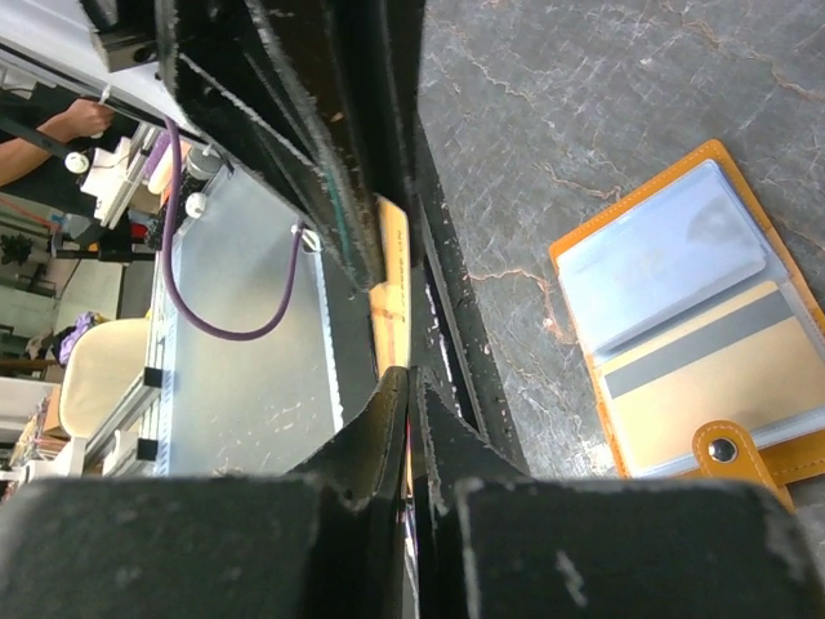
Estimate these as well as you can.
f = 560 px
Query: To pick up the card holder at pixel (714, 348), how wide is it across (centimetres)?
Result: Close to 10.4cm.
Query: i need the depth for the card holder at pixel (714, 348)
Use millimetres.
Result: Close to 239mm.
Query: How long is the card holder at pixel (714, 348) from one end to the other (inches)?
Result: My estimate is 6.1in.
